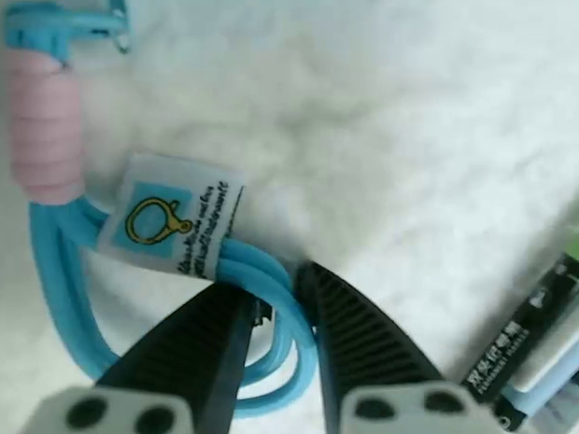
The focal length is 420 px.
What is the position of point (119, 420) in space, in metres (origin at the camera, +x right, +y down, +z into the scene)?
(-0.029, 0.035, 0.074)

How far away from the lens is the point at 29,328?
15.3 centimetres

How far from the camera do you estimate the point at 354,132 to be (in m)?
0.134

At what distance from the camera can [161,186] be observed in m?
0.133

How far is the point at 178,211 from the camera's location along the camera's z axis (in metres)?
0.133

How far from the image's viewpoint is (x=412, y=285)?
0.156 m

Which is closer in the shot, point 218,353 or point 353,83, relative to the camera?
point 218,353

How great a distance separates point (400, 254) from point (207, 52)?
0.093m

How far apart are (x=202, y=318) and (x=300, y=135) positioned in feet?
0.207

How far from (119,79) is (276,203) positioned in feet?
0.201

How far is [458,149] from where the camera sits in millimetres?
137

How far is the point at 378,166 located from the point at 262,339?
0.073m

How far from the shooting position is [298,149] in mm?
136

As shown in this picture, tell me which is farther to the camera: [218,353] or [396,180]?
[396,180]

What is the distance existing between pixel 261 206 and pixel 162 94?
46 millimetres

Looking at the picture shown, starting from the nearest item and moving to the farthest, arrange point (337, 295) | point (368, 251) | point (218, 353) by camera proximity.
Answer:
point (218, 353) → point (337, 295) → point (368, 251)

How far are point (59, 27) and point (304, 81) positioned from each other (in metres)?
0.066

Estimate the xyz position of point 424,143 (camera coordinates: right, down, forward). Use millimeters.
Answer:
(44, -24, 136)

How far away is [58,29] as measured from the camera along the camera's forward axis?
107 millimetres

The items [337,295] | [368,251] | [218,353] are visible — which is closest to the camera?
[218,353]

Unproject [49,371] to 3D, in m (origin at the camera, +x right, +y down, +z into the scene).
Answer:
(-0.090, 0.058, 0.160)

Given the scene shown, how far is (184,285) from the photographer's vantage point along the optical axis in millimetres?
153

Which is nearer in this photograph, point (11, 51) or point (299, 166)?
point (11, 51)
